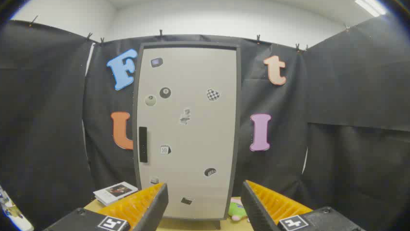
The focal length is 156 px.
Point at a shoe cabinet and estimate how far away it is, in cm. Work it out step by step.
Position in the image: (188, 131)
Edge pixels: (132, 126), (238, 133)
Size in the image = sqrt((238 - 132)**2 + (133 - 126)**2) = 106 px
Real size ~ 38.6 cm
Distance = focal length * real size / size in the image = 156 * 38.6 / 106 = 56.8 cm
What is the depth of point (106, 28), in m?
1.04
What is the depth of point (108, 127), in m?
1.05
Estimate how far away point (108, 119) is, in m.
1.05
